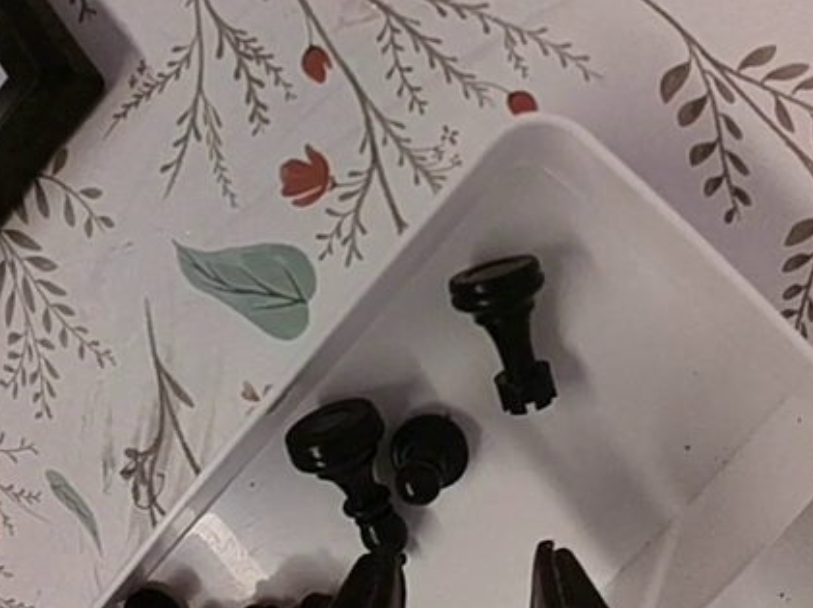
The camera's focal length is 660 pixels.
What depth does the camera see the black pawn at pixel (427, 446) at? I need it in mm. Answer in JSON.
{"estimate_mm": 124}
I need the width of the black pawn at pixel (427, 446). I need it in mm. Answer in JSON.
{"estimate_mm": 15}
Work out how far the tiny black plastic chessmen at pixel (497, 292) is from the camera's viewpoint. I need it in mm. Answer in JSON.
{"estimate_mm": 115}
